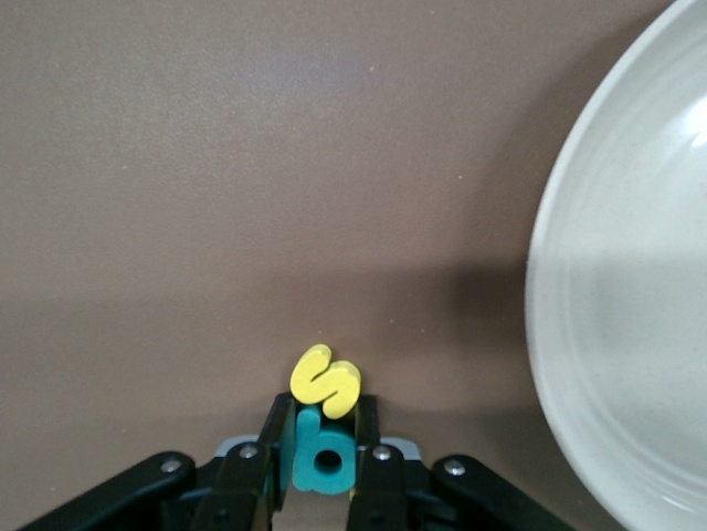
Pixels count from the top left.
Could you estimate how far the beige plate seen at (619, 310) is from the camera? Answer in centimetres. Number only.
14.0
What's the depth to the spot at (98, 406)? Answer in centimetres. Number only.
16.2
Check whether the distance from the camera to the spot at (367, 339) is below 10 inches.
yes
